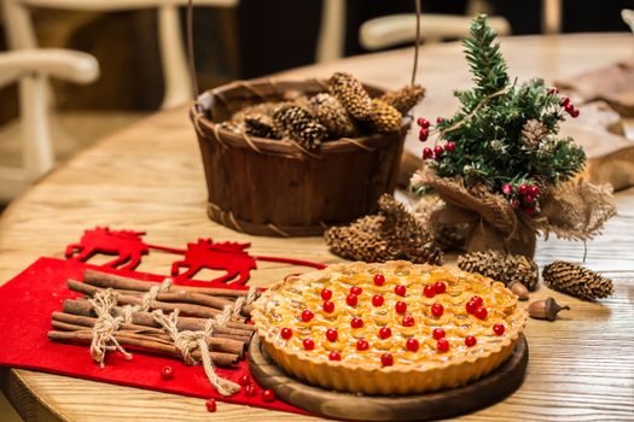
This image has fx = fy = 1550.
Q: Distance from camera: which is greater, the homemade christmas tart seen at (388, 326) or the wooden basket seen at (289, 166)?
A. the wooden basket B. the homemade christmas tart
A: A
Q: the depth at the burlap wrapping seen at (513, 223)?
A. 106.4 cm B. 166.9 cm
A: B
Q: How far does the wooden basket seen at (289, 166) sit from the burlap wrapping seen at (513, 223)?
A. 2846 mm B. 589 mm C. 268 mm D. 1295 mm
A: C
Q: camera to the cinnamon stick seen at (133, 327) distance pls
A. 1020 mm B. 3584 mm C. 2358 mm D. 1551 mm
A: D
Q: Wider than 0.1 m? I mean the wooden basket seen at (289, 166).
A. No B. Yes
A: B
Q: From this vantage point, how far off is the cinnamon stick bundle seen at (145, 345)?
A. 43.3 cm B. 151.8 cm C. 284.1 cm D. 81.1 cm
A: B
